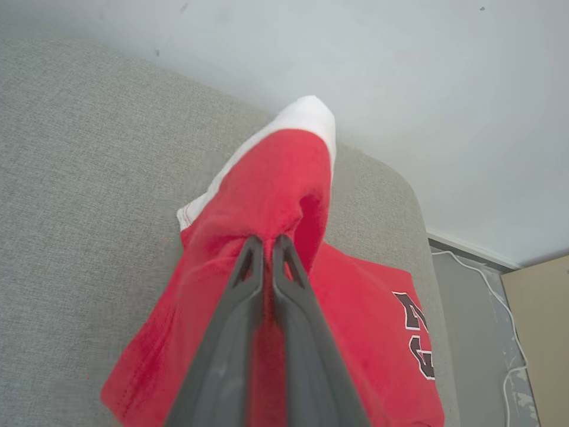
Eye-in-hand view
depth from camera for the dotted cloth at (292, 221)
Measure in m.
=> not in this picture
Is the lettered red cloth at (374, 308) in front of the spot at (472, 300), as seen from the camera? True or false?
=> true
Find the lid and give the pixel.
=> can't see any lid
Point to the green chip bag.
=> not in frame
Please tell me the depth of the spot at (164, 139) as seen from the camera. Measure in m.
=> 0.279
